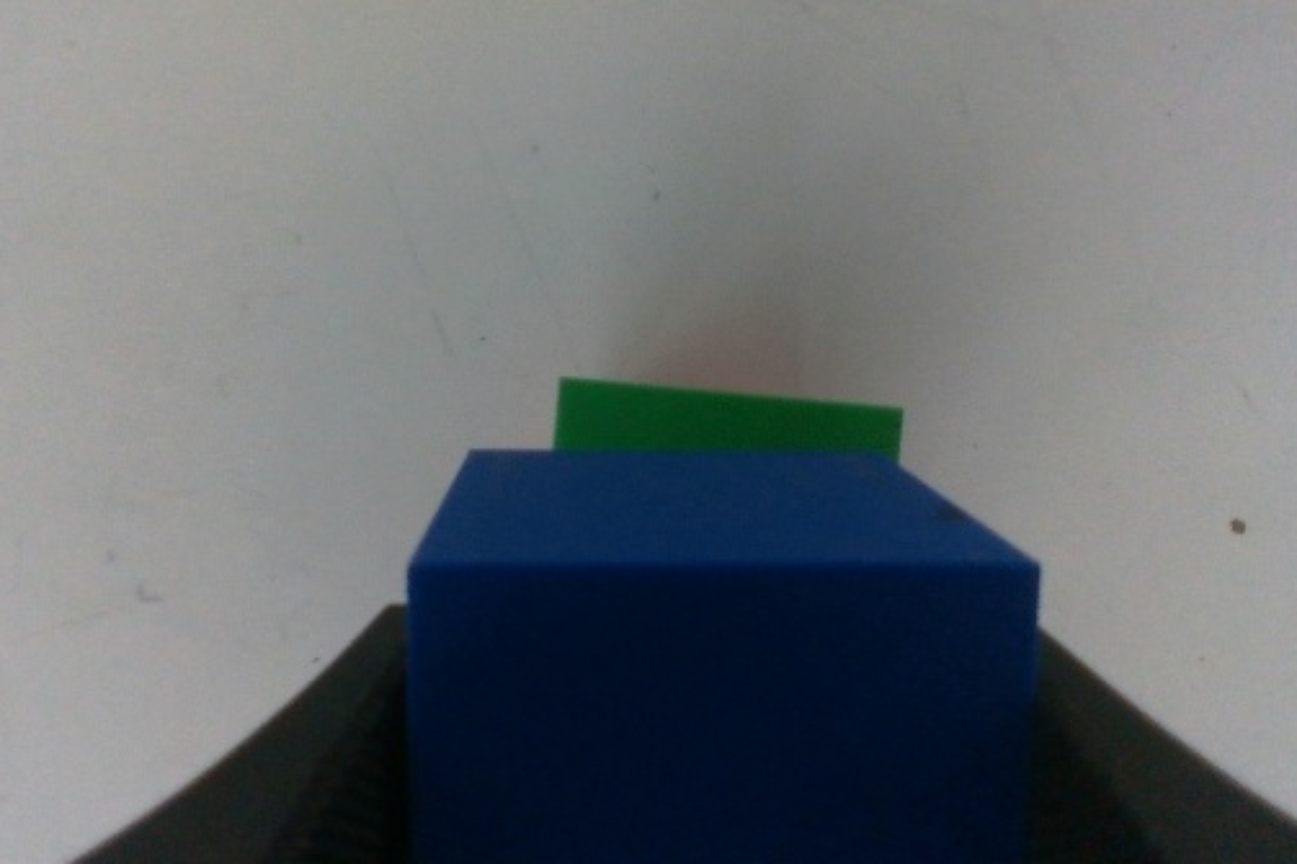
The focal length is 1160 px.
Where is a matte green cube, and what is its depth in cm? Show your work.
Pixel: (614, 416)
Opposite edges: (558, 414), (901, 422)
Apparent size = √((901 - 558)² + (422 - 414)²) = 343 px
Actual size ≈ 5.1 cm
Distance = focal length × actual size / apparent size = 1160 × 5.1 / 343 = 17.2 cm
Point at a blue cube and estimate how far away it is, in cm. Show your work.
Pixel: (723, 658)
Opposite edges: (408, 657), (1035, 657)
Apparent size = 1035 - 408 = 627 px
Actual size ≈ 5.5 cm
Distance = focal length × actual size / apparent size = 1160 × 5.5 / 627 = 10.2 cm
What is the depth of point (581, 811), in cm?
10.2
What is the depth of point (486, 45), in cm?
26.6
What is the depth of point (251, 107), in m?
0.262
